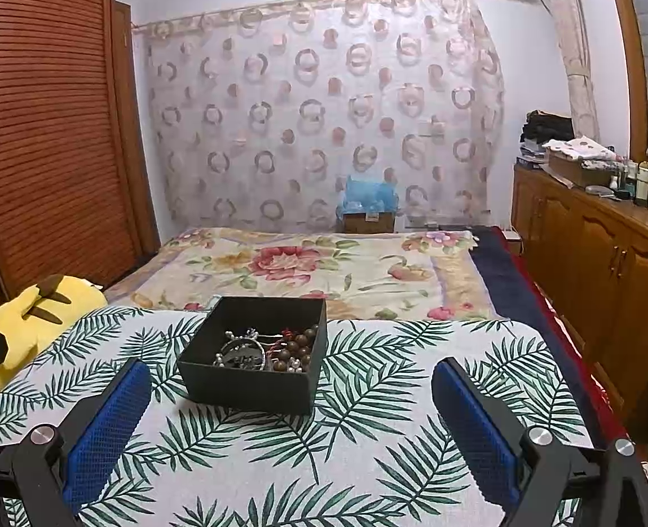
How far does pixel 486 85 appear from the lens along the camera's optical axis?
1778mm

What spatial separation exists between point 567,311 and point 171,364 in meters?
1.73

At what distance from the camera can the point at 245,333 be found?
0.41 meters

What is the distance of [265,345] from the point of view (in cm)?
38.7

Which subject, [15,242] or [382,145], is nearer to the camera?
[15,242]

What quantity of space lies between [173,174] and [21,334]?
6.304 ft

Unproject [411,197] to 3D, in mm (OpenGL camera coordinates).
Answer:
(562, 414, -2136)

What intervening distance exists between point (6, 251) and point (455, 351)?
1103mm

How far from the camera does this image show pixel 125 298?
37.56 inches

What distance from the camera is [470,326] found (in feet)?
1.33

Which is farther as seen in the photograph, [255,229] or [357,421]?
[255,229]

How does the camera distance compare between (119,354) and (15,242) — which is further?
(15,242)

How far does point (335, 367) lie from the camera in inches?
14.44

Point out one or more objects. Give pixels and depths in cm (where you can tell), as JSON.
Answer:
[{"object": "black open box", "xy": [248, 385], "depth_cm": 29.5}, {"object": "wooden cabinet", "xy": [632, 269]}, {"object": "yellow plush toy", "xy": [34, 320], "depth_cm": 57.4}, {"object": "palm-leaf cloth", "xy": [294, 495], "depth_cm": 22.7}]

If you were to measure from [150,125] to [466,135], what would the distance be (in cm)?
209.3

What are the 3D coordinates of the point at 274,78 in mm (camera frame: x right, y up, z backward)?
(-282, 1145, -1925)

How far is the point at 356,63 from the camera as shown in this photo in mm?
1856

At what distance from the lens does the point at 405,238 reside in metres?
1.45
